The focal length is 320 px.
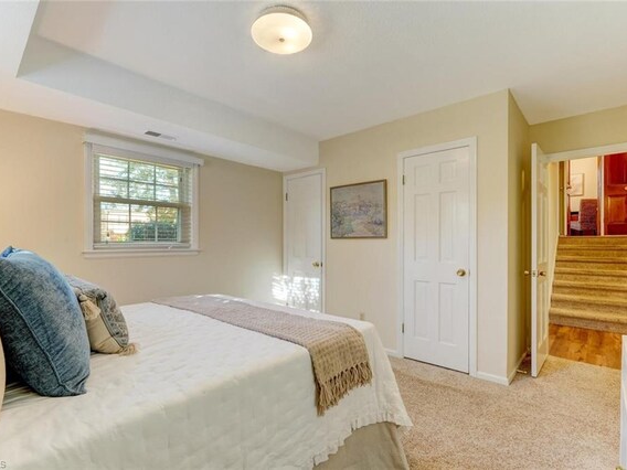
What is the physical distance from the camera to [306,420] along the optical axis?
1284 mm

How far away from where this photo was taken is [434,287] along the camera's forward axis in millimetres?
3029

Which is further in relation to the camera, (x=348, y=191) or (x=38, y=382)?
(x=348, y=191)

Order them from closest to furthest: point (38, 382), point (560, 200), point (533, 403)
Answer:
point (38, 382)
point (533, 403)
point (560, 200)

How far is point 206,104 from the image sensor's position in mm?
2783

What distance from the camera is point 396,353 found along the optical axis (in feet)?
10.7

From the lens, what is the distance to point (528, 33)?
192 cm

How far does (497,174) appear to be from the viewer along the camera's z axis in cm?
268

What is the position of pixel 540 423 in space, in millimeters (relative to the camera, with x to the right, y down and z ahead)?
(1441, 1196, 2069)

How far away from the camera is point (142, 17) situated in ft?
5.79

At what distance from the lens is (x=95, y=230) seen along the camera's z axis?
2749 millimetres

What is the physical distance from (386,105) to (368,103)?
0.18 metres

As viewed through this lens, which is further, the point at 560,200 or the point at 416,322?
the point at 560,200

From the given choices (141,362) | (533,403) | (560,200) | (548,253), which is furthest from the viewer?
(560,200)

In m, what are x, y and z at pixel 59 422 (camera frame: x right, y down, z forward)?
(-0.65, 0.48, 0.82)

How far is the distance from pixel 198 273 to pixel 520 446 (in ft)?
9.85

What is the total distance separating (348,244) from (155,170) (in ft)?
7.05

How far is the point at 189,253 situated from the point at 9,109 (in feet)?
5.79

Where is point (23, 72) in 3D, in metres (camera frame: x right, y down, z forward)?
(-1.70, -0.95, 1.88)

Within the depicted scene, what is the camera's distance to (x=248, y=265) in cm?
394

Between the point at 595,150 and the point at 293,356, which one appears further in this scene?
the point at 595,150

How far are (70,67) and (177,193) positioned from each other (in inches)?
57.0

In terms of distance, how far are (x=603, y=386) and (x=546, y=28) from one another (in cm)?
265
